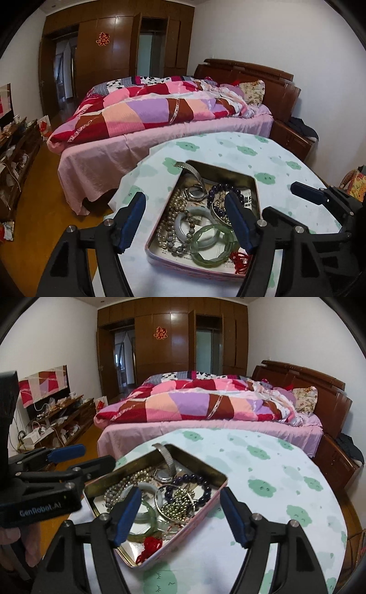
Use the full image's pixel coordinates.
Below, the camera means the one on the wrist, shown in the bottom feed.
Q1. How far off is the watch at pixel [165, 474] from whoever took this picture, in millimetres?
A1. 274 millimetres

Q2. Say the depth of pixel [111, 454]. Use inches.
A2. 33 inches

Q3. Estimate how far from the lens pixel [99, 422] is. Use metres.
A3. 0.83 metres

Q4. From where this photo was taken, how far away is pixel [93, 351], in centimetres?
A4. 203 centimetres

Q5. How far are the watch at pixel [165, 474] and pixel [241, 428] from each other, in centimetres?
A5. 72 centimetres

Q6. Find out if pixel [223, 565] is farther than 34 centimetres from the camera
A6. No

